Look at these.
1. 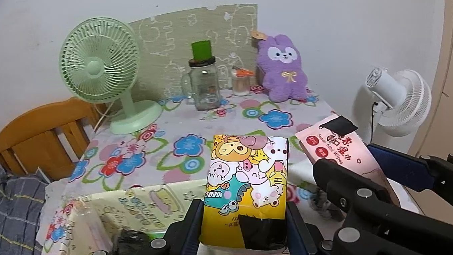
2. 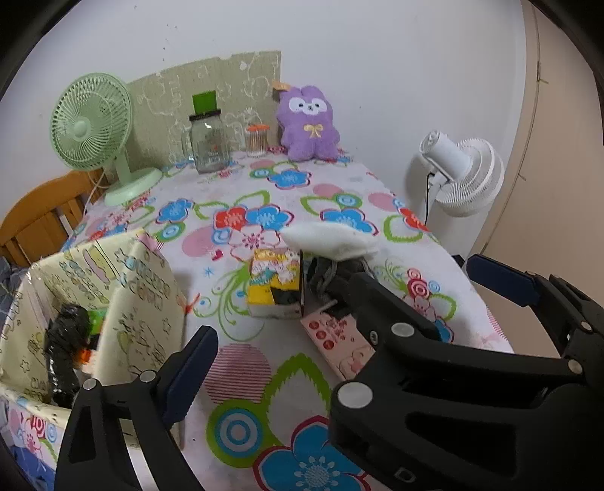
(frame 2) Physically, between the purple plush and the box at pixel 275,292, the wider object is the purple plush.
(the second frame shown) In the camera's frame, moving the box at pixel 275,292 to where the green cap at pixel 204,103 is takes 0.183 m to the left, 0.361 m up and 0.163 m forward.
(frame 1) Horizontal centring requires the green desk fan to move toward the right.
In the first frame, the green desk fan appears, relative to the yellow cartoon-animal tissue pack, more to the left.
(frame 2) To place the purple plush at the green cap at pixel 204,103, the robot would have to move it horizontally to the left in the image.
